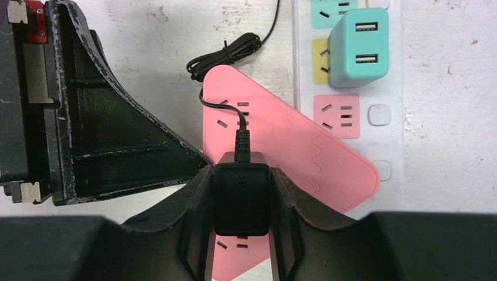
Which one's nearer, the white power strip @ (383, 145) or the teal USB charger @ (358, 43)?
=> The teal USB charger
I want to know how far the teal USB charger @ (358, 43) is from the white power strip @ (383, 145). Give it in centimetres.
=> Approximately 8.4 cm
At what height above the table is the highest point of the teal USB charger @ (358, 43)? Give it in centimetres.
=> Approximately 7.8 cm
